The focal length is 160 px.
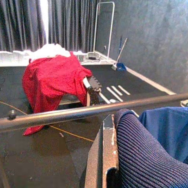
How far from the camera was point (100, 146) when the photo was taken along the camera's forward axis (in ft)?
0.240

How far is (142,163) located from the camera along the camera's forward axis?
2.58 inches

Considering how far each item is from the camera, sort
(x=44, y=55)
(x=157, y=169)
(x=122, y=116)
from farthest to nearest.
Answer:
(x=44, y=55), (x=122, y=116), (x=157, y=169)

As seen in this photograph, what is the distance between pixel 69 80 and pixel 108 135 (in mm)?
1194

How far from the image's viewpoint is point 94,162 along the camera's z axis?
0.069 m

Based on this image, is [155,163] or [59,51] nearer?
[155,163]

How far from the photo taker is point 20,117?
0.781ft

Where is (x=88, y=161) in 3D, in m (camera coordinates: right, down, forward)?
(-0.003, 0.031, 0.072)

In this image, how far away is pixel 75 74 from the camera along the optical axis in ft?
4.201

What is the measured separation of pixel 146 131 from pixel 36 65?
4.751 feet

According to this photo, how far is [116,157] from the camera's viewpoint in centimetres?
6.7

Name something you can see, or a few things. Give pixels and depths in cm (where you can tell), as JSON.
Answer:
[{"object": "bar", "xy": [75, 113]}, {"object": "ribbed collar", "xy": [150, 160], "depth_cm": 6.7}]

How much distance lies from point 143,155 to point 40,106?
1.126m

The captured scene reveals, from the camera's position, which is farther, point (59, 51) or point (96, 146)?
point (59, 51)

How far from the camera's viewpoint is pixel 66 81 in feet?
4.046

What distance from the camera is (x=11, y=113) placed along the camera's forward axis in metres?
0.230

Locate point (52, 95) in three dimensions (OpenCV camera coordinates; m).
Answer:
(-0.284, 0.010, 1.111)

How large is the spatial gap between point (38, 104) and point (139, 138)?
3.677 ft
